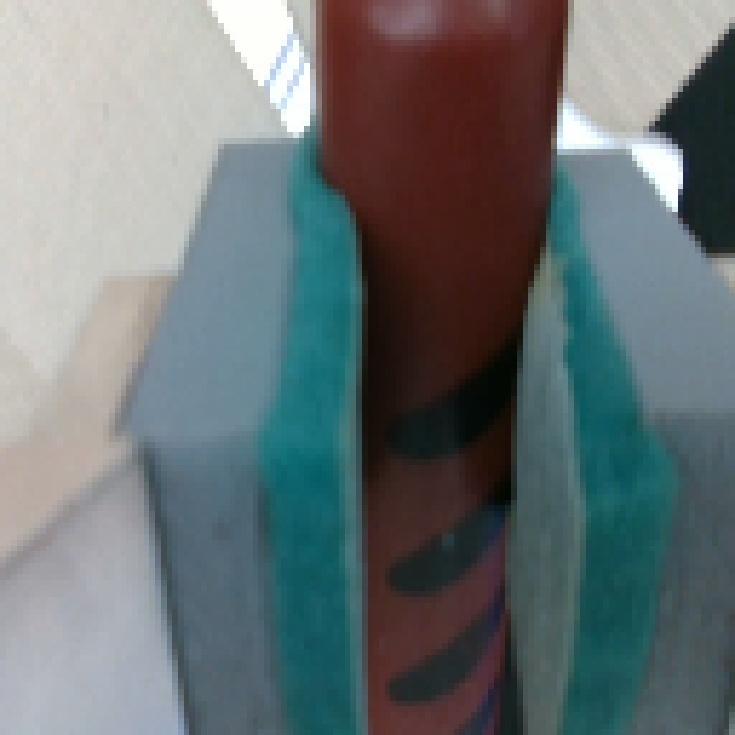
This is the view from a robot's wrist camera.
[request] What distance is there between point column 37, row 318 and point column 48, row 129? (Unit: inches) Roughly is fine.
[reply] Roughly 2 inches.
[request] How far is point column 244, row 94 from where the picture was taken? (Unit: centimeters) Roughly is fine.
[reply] Roughly 19 centimeters.
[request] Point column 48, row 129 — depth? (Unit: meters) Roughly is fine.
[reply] Roughly 0.20 meters.
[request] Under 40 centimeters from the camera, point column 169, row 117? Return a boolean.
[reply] True
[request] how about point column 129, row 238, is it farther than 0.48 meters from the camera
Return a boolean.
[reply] False
